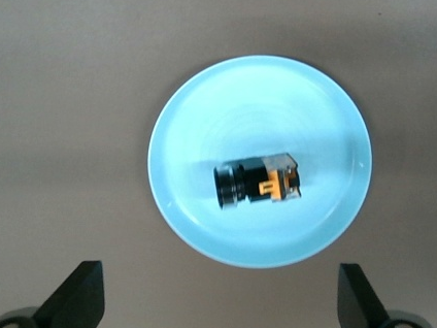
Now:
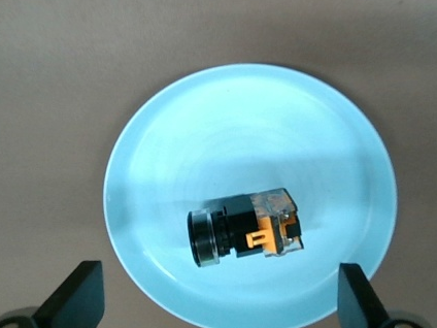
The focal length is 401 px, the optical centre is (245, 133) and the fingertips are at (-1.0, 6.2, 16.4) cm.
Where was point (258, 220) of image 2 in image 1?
[268, 173]
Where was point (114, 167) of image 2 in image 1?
[157, 134]
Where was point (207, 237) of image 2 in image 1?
[229, 186]
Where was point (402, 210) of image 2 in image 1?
[375, 173]
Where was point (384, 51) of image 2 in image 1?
[367, 49]
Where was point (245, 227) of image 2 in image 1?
[258, 178]
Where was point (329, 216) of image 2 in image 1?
[320, 176]
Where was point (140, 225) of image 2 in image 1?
[173, 179]
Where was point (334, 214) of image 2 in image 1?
[324, 174]
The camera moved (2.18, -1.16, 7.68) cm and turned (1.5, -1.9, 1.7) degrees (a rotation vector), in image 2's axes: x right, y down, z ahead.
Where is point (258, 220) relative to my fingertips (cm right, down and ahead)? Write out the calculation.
In image 1: (268, 173)
Lens distortion: small
With the camera's turn undone = (268, 173) rotated by (-1.5, 1.9, -1.7) degrees = (283, 183)
Shift in y = 183 - 220 = -37 px
Pixels from centre = 183 - 133 = 50 px
Depth = (focal length * move down - pixels from centre * move ahead) / shift = (401 * (-1.16) - 50 * 7.68) / (-37) = (-465.16 - 384) / (-37) = -849.16 / (-37) = 23.0 cm
Right of the camera = (x - centre x) * depth / focal length = (258 - 245) * 23.0 / 401 = 0.7 cm
Down from the camera = (y - centre y) * depth / focal length = (220 - 133) * 23.0 / 401 = 5.0 cm
Offset = (right, down, depth) - fingertips = (0.7, 5.0, 23.0) - (-1.0, 6.2, 16.4) = (1.7, -1.2, 6.6) cm
Would the fingertips close on that exact spot? no
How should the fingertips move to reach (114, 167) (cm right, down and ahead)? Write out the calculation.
In image 1: (157, 134)
Lens distortion: small
With the camera's turn undone = (157, 134) rotated by (-1.5, 1.9, -1.7) degrees = (171, 147)
Shift in x = 171 - 114 = 57 px
Pixels from centre = 171 - 245 = -74 px
Depth = (focal length * move right - pixels from centre * move ahead) / shift = (401 * 2.18 - (-74) * 7.68) / 57 = (874.18 - (-568.32)) / 57 = 1442.5 / 57 = 25.3 cm
Right of the camera = (x - centre x) * depth / focal length = (114 - 245) * 25.3 / 401 = -8.3 cm
Down from the camera = (y - centre y) * depth / focal length = (167 - 133) * 25.3 / 401 = 2.1 cm
Offset = (right, down, depth) - fingertips = (-8.3, 2.1, 25.3) - (-1.0, 6.2, 16.4) = (-7.3, -4.1, 8.9) cm
Would the fingertips close on that exact spot? no
